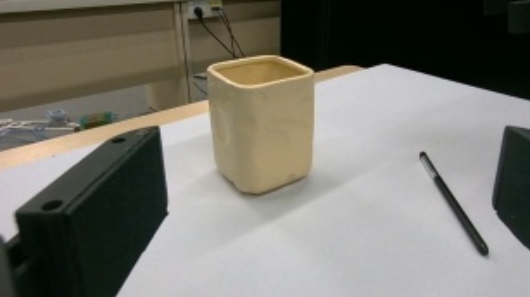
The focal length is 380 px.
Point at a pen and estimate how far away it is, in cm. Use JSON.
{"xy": [454, 202], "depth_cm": 33.3}
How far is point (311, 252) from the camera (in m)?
0.283
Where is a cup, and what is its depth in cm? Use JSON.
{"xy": [259, 120], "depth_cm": 31.2}
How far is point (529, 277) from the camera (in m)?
0.264
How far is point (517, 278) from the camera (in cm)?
26.2
